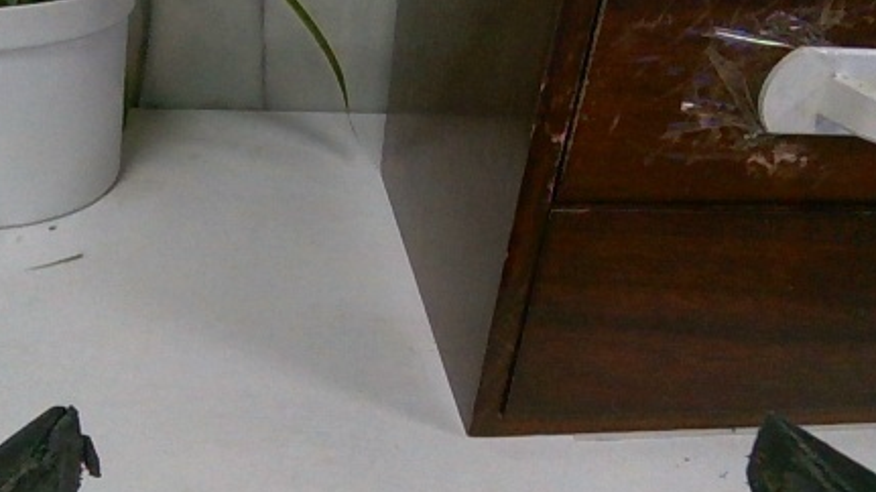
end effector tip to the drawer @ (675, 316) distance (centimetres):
24.2
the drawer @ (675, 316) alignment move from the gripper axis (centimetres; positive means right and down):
(12.2, 9.5)
